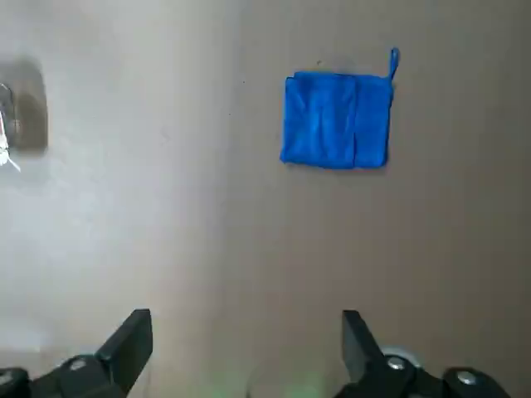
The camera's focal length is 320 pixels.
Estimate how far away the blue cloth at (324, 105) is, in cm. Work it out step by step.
Physical size ≈ 16.8 cm
Endpoints: (285, 102), (389, 110)
Apparent size = √((389 − 285)² + (110 − 102)²) = 104 px
Depth = focal length × physical size ÷ apparent size = 320 × 16.8 ÷ 104 = 51.7 cm
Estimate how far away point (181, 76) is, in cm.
51.7
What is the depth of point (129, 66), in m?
0.516
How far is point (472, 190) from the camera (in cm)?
54.3
